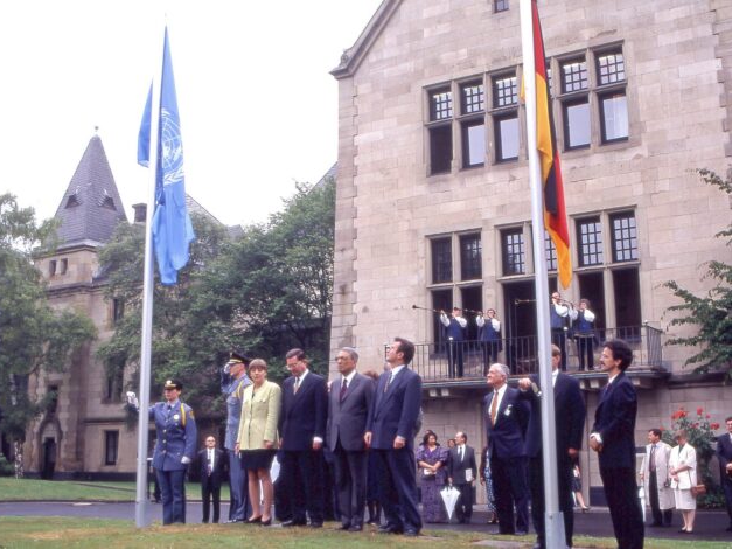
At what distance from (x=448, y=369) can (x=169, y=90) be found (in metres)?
11.8

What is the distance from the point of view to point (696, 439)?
2023 cm

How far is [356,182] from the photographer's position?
89.3 feet

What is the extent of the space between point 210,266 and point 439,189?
2341cm

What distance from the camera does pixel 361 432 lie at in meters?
11.2

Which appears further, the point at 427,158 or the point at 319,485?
the point at 427,158

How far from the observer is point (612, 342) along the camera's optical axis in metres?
8.95

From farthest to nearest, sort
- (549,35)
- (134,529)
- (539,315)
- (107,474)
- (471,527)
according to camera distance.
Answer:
(107,474), (549,35), (471,527), (134,529), (539,315)

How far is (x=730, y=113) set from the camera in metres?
22.4

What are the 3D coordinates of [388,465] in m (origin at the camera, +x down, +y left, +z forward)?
(2.24, -0.26, 10.74)

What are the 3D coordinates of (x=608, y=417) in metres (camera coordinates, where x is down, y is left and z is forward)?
(1.38, -2.34, 8.77)

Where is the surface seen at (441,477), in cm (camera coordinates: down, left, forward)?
(414, -155, 1866)

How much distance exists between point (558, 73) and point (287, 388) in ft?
53.1

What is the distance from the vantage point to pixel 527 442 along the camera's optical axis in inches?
384

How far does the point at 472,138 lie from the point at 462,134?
288 millimetres

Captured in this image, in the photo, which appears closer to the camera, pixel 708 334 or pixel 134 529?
pixel 134 529

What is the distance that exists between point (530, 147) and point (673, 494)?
980 centimetres

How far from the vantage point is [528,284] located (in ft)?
81.5

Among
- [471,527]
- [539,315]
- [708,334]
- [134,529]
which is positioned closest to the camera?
[539,315]

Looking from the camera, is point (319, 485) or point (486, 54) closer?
point (319, 485)

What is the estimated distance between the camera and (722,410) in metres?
21.4

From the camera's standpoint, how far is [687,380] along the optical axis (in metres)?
21.8

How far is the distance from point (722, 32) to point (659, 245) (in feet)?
18.4
